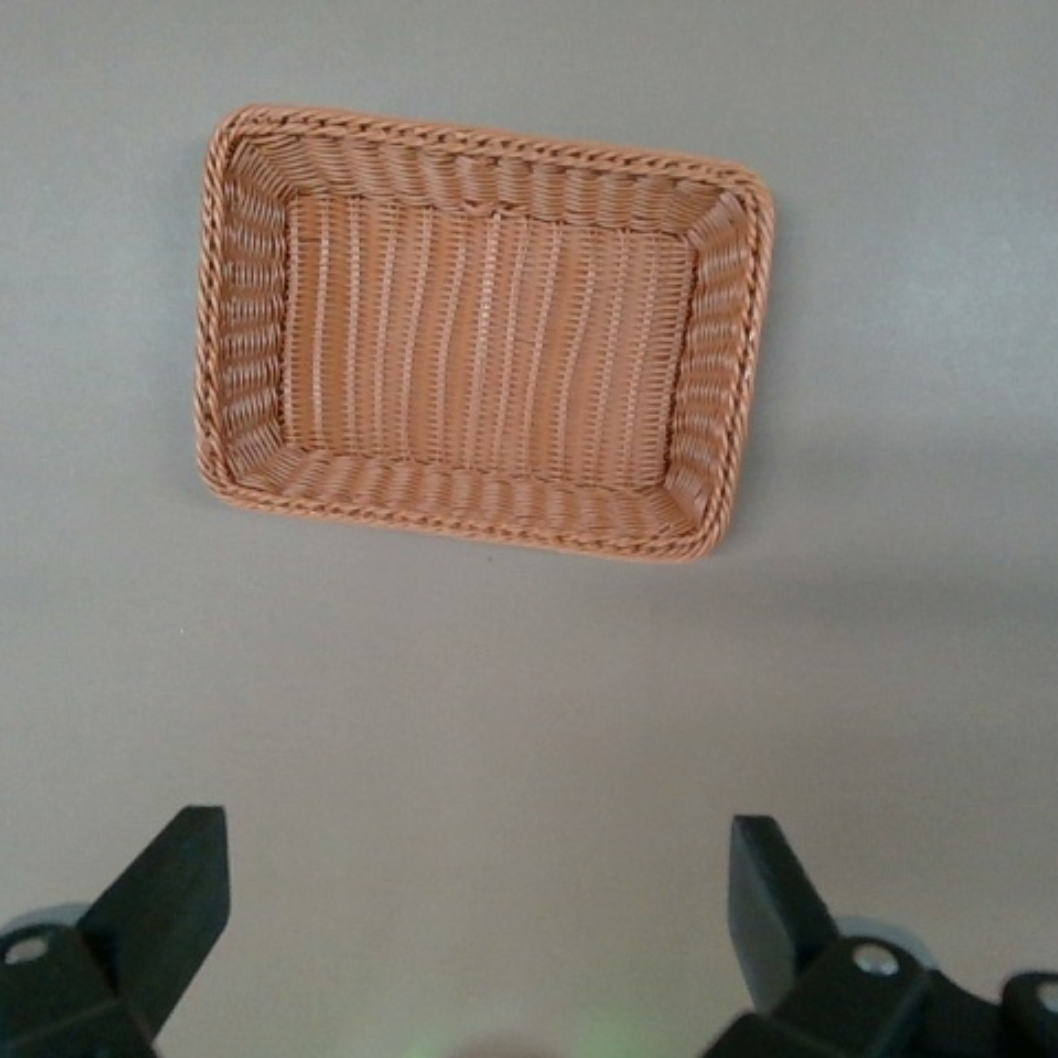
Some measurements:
Could a parallel gripper set to 0.12 m close around the basket?
A: Yes B: No
-> B: No
Need the basket's length.
A: 0.164 m B: 0.344 m
-> B: 0.344 m
What's the depth of the basket in this frame?
A: 0.998 m B: 0.581 m
-> B: 0.581 m
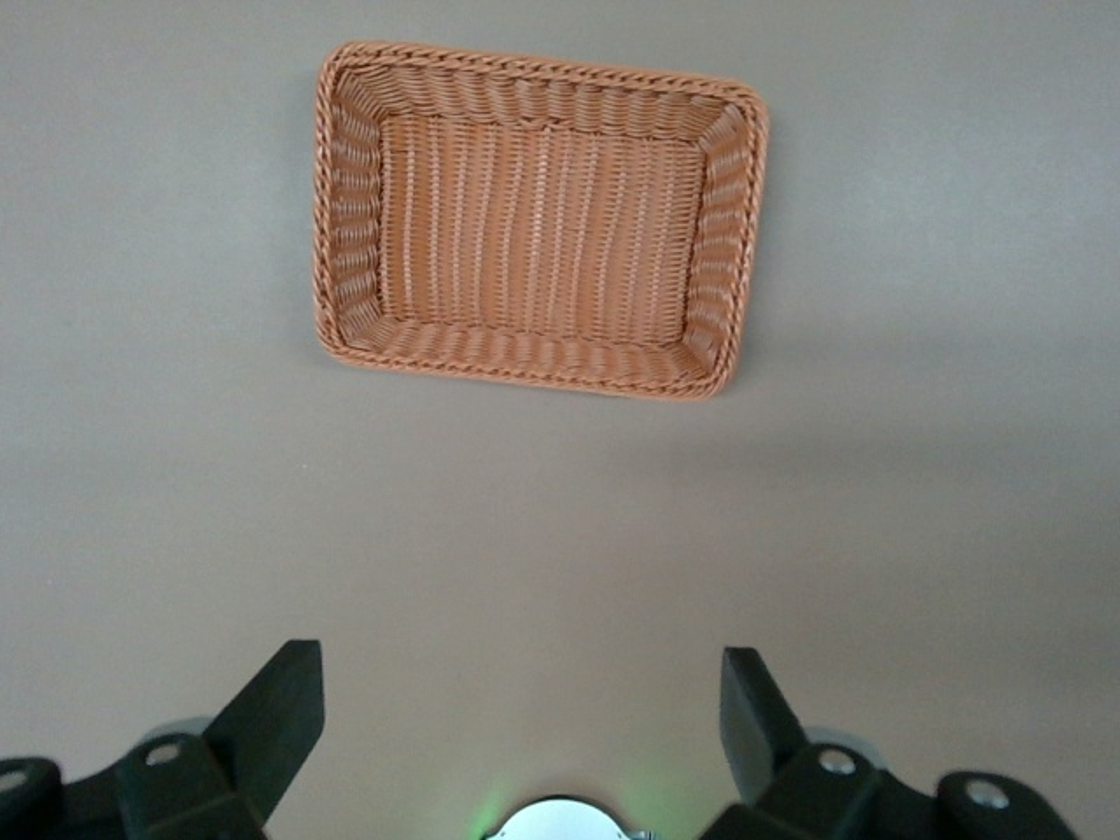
What's the depth of the basket in this frame?
A: 0.583 m B: 1.054 m
-> A: 0.583 m
